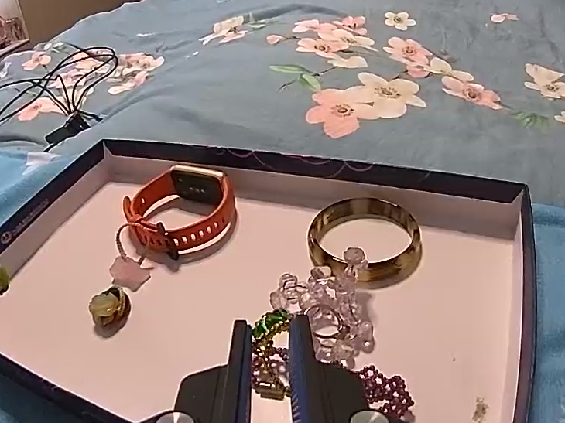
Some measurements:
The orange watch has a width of 0.067 m.
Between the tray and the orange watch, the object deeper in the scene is the orange watch.
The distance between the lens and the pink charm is 0.258 m.
